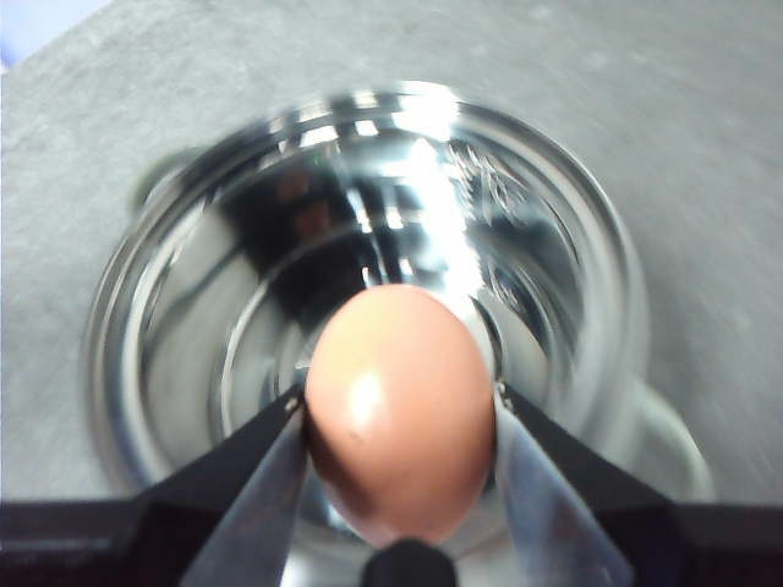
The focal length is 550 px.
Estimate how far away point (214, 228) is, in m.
0.299
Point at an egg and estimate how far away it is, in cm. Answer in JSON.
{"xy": [400, 415], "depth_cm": 10.5}
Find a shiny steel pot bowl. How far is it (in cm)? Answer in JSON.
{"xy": [357, 190], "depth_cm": 31.2}
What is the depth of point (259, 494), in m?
0.094
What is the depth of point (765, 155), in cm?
39.1
